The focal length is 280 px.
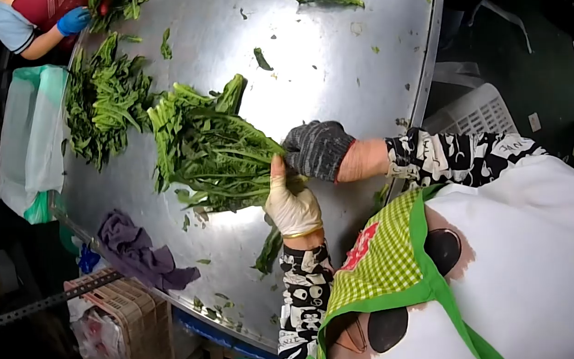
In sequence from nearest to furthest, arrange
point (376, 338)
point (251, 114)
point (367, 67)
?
point (376, 338), point (367, 67), point (251, 114)

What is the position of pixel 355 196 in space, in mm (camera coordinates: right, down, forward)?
(137, 33, 556)

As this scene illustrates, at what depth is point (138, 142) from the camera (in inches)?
26.00

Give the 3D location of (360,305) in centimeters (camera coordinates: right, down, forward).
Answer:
(6.7, 11.4, 23.2)

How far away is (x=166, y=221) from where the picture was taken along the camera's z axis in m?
0.65

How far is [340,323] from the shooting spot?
26.4 cm

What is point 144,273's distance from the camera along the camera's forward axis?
0.65 m

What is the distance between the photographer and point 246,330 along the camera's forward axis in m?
0.61

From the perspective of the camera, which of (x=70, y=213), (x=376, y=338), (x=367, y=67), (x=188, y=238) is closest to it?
(x=376, y=338)

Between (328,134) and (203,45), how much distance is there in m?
0.42

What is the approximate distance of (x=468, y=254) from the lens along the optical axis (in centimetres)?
18.7

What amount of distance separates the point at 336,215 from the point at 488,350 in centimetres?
42.3

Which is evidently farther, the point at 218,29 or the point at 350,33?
the point at 218,29

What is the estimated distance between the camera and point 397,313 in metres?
0.21

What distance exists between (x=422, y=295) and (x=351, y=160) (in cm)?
20.1

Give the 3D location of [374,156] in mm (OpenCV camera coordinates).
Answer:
(115, -30, 358)

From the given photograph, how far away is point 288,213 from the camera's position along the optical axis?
0.39 meters

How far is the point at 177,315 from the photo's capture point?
3.598 feet

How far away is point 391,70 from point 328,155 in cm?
27.1

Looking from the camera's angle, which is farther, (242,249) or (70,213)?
(70,213)

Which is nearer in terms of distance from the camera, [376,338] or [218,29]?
[376,338]

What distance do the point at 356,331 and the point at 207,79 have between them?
0.57 meters

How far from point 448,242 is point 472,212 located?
1.46 inches
